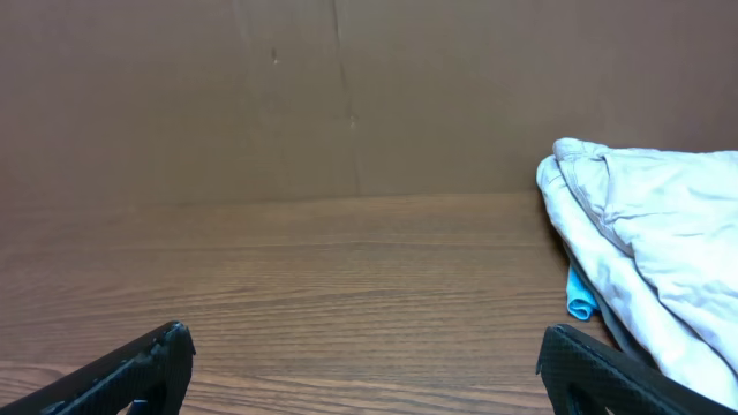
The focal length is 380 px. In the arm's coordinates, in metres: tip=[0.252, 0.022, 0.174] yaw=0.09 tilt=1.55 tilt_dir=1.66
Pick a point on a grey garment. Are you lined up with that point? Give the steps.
Grey garment: at (624, 338)
Where the gripper would land if it went straight down: below the image
Gap right in the image ≈ 0.186 m
Gap up in the image ≈ 0.147 m
Image right, in the arm's axes = (cos(yaw), sin(yaw)) = (cos(0.09), sin(0.09)) = (0.996, 0.090)
Image up, in the arm's axes = (-sin(yaw), cos(yaw)) = (-0.090, 0.996)
Move = gap right × image right + gap up × image up = 0.186 × (0.996, 0.090) + 0.147 × (-0.090, 0.996) = (0.172, 0.163) m
Target = tip + move = (0.252, 0.022) + (0.172, 0.163) = (0.424, 0.185) m
Distance to move = √(0.172² + 0.163²) = 0.237 m
Lined up (within 0.02 m)? 0.237 ≥ 0.02, so no
